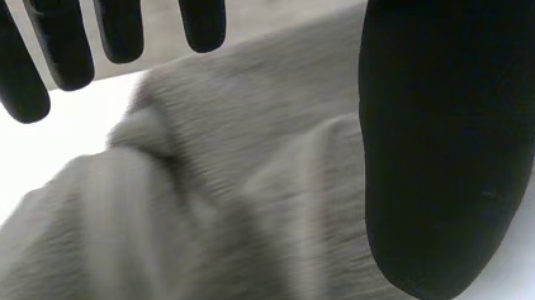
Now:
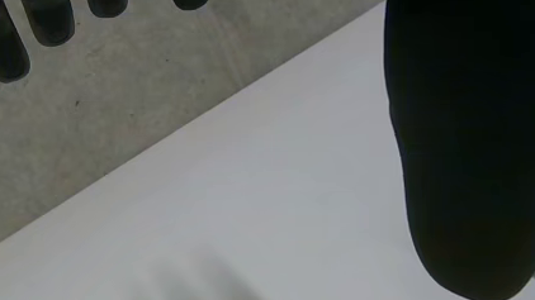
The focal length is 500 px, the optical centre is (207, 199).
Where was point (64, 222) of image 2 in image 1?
out of view
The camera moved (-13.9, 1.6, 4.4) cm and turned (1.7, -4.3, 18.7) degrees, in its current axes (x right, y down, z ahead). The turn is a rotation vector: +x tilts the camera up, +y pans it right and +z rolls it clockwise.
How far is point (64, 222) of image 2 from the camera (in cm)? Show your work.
In image 1: out of view, so can't triangulate
Estimated depth ≈ 58.7 cm
